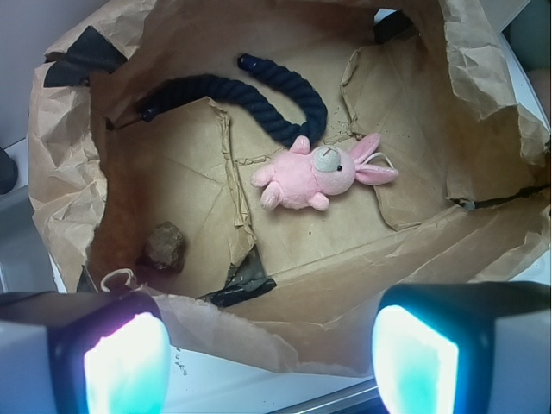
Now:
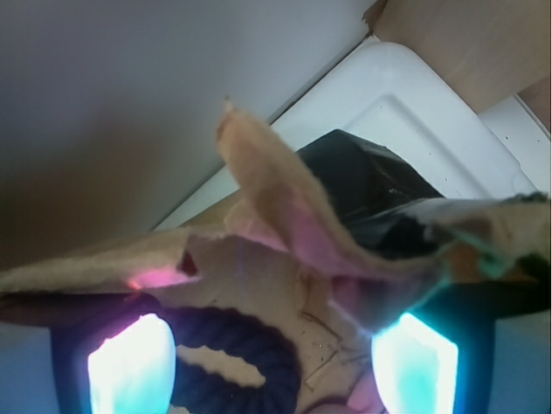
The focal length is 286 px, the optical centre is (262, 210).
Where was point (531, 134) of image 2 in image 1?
[519, 79]
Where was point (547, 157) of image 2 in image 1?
[525, 95]
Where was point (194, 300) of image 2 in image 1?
[282, 66]
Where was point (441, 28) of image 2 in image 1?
out of view
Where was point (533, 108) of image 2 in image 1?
[526, 66]
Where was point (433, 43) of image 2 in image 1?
out of view
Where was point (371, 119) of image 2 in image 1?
hidden
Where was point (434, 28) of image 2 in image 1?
out of view
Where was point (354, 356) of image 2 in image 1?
[360, 135]
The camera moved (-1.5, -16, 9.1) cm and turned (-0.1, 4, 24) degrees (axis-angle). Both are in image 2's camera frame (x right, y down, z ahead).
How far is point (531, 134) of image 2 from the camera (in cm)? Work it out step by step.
In image 1: (519, 79)
Lens distortion: too large to triangulate
Estimated depth ≈ 16.0 cm
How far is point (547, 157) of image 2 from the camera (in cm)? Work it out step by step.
In image 1: (525, 95)
Lens distortion: too large to triangulate
Estimated depth ≈ 15.8 cm
